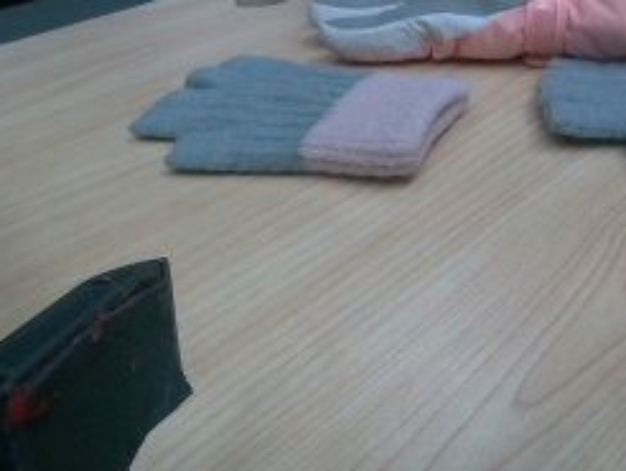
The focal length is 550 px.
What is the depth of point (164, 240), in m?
0.213
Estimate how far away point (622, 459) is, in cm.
13.3
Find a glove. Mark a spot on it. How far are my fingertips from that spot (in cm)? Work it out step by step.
Where the fingertips would meet: at (436, 301), depth ≈ 11.4 cm
Glove: at (268, 115), depth ≈ 26.7 cm
Ahead = object depth - fingertip depth = 26.7 - 11.4 = 15.3 cm
Right of the fingertips ≈ -6.8 cm
Down from the fingertips ≈ -8.0 cm
Straight-line distance = √(ahead² + right² + down²) = √(15.3² + (-6.8)² + (-8.0)²) = 18.6 cm
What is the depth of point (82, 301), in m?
0.075
